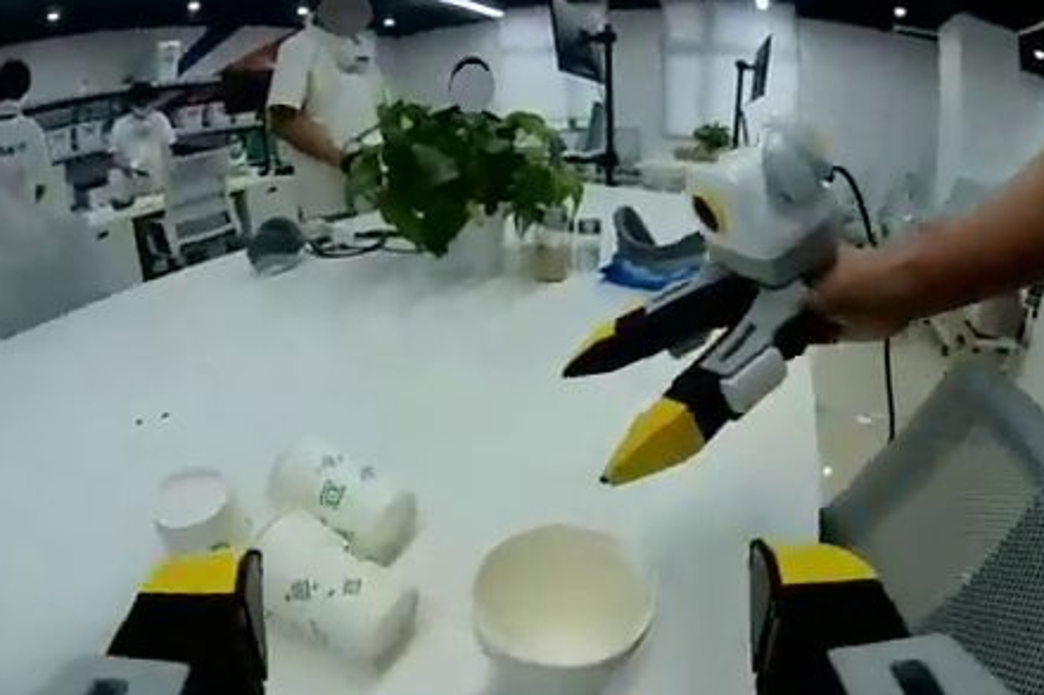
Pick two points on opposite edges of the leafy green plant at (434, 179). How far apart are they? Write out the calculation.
Real size ≈ 39.2 cm
Opposite edges: (350, 172), (580, 192)
Apparent size = √((580 − 350)² + (192 − 172)²) = 231 px
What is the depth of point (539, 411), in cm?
48.2
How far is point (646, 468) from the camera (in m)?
0.210
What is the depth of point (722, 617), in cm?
24.7
